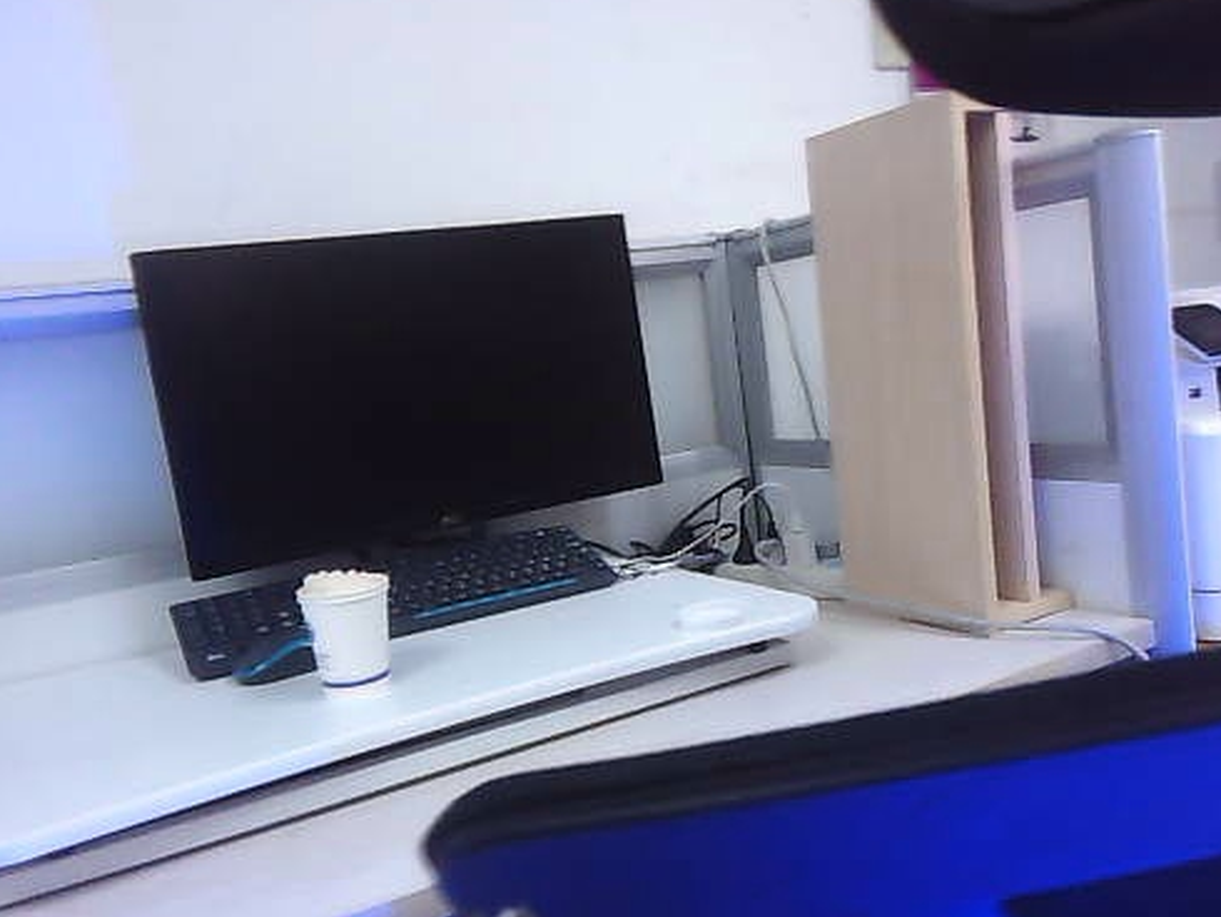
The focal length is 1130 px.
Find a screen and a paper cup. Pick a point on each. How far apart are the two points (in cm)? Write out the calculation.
Screen: at (404, 382), depth ≈ 119.8 cm
Paper cup: at (347, 626), depth ≈ 90.5 cm
Gap in the image plane ≈ 22.2 cm
Depth gap = 119.8 - 90.5 = 29.3 cm
Straight-line distance = √(gap in the image plane² + depth gap²) = √(22.2² + 29.3²) = 36.8 cm
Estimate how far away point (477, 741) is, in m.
0.856
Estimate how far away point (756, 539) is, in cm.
138.9
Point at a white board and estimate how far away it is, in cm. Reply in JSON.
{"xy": [120, 743], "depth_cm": 86.1}
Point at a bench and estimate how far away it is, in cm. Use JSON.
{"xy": [295, 893], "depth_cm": 68.9}
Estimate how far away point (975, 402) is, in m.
1.036
